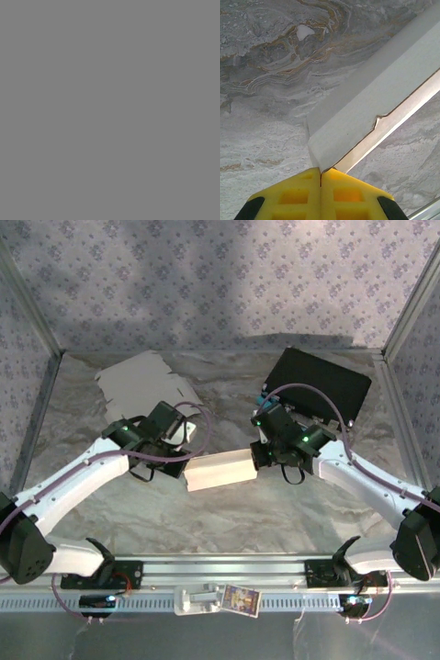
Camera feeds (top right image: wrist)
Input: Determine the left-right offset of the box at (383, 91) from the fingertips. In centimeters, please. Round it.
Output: Probably 4 cm right.
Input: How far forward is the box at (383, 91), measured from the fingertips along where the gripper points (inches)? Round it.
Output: 1 in or so.
